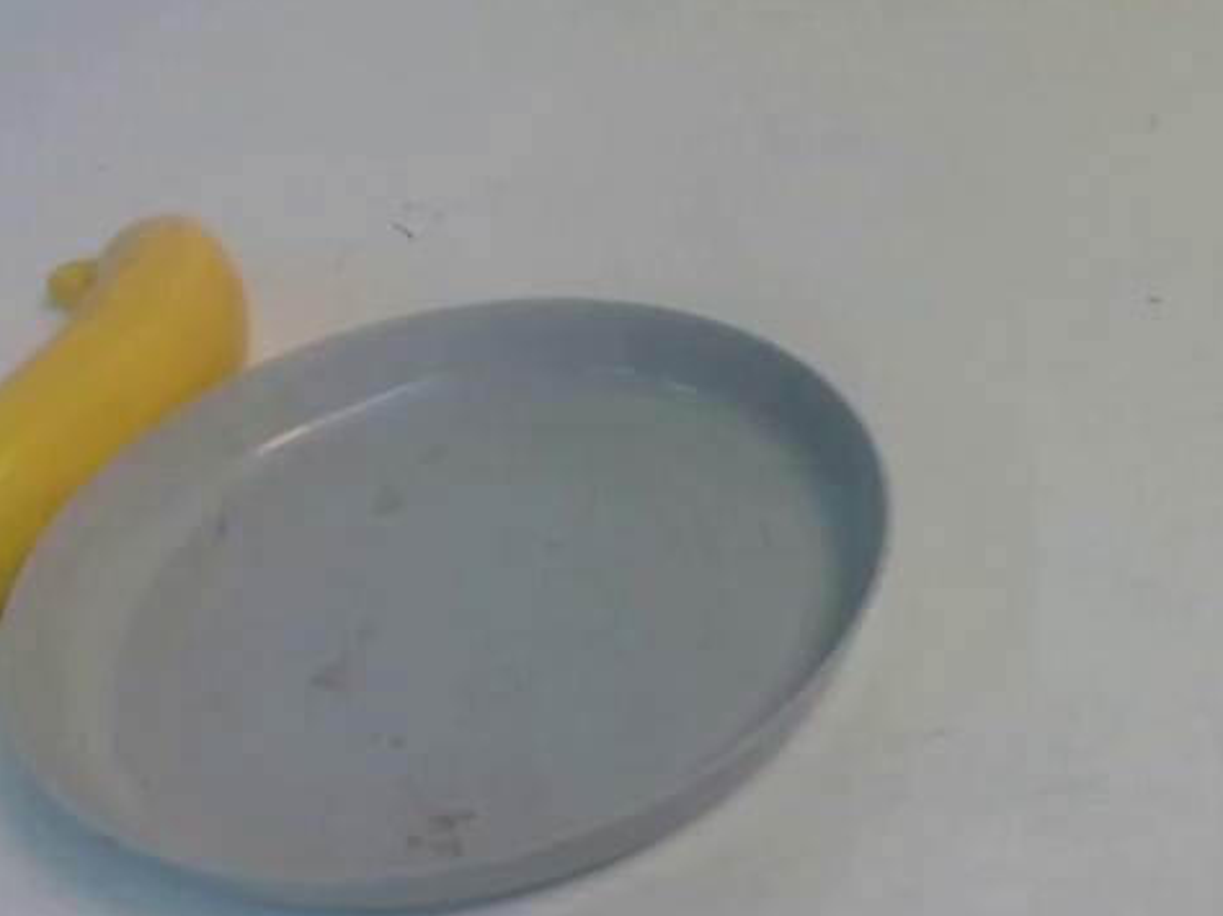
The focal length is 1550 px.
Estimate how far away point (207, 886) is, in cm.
29.0
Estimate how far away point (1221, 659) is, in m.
0.313
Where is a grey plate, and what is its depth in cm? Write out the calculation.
Position in the image: (473, 597)
Endpoints: (14, 740), (883, 475)
Size in the image = √((883 − 14)² + (740 − 475)²) = 909 px
Actual size ≈ 18.6 cm
Distance = focal length × actual size / size in the image = 1550 × 18.6 / 909 = 31.7 cm
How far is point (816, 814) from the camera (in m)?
0.291
